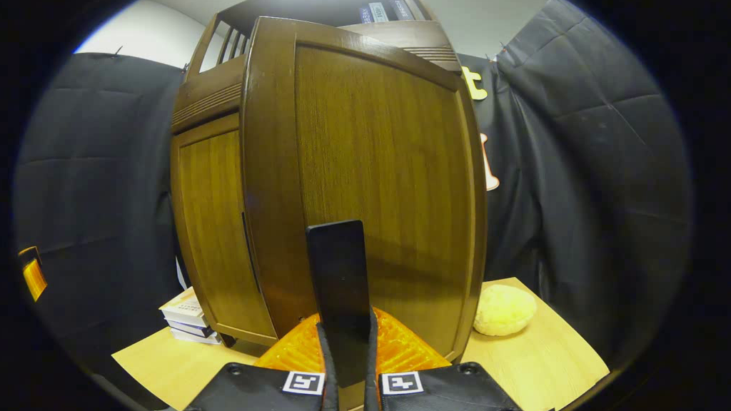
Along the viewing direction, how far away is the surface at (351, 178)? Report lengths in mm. 178 millimeters
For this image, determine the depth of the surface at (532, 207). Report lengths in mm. 830 millimeters
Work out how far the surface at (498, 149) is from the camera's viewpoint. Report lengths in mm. 973 millimeters
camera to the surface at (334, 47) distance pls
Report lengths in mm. 161 millimeters
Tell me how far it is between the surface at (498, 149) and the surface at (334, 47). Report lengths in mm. 1072 millimeters
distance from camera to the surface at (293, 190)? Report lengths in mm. 145 millimeters
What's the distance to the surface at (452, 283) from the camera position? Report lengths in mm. 261 millimeters
